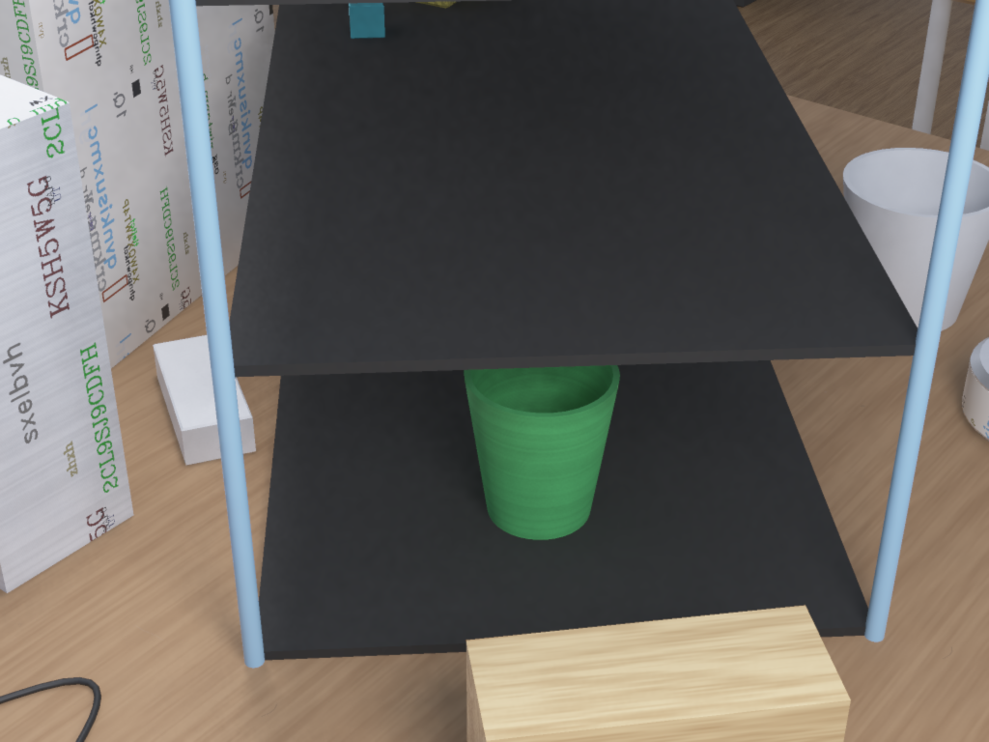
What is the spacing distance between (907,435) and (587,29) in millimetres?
361

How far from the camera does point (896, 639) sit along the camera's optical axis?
0.67 m

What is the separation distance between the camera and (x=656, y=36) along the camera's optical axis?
869mm

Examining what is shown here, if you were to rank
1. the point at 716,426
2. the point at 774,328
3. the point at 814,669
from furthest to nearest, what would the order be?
the point at 716,426, the point at 774,328, the point at 814,669

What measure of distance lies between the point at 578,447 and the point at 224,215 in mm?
332

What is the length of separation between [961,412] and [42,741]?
0.49m

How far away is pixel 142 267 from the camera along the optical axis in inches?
33.76

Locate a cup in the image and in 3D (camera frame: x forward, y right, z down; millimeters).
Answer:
(541, 449), at (684, 21, 35)

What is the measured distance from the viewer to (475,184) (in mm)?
710

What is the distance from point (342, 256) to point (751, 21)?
9.383 feet

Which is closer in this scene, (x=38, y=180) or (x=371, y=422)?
(x=38, y=180)

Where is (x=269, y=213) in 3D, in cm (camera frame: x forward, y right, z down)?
(68.6, -9.9, -7.0)

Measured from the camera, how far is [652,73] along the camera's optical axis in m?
0.82

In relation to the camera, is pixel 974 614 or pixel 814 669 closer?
pixel 814 669

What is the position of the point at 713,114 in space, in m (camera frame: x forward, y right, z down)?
(0.778, 0.110, -0.129)

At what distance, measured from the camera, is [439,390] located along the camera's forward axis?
0.83 meters

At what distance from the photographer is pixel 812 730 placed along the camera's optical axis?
552 millimetres

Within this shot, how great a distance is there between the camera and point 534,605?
684 millimetres
